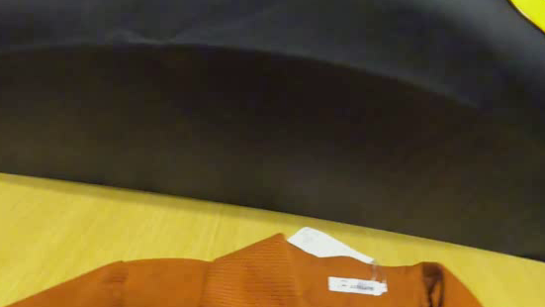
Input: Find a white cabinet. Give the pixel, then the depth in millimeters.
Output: I can't tell, because I don't see any white cabinet.
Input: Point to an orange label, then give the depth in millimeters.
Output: There isn't an orange label in this view.
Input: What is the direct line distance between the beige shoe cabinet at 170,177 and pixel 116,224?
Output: No beige shoe cabinet in view, so I can't say.
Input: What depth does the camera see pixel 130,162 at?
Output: 298 mm.
